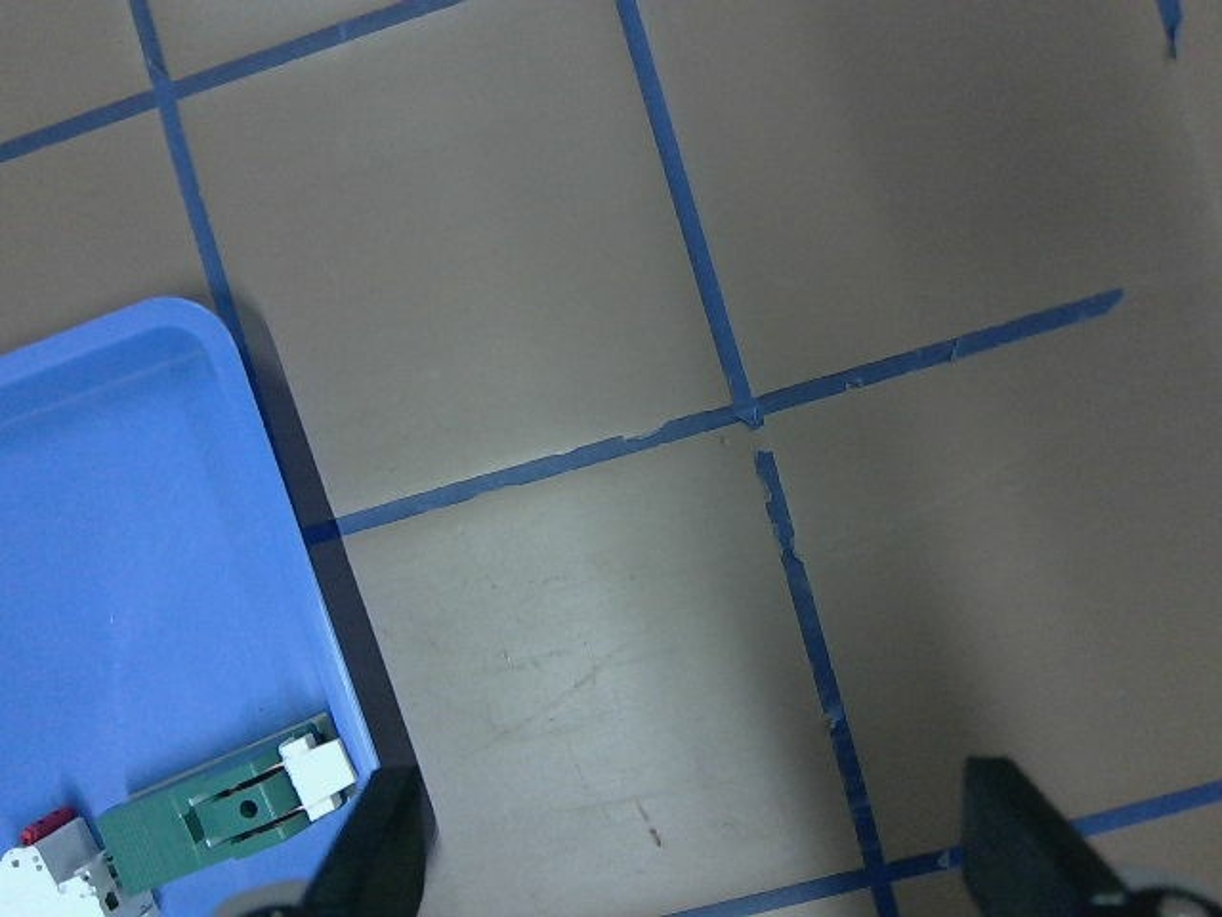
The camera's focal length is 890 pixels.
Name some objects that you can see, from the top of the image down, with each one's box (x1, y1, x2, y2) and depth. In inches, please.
blue plastic tray: [0, 298, 376, 917]; 18.1 in
green plastic part: [97, 714, 334, 894]; 16.3 in
white plastic part: [279, 736, 355, 821]; 16.4 in
red plastic part: [19, 806, 76, 846]; 17.7 in
white plastic part: [0, 818, 158, 917]; 17.2 in

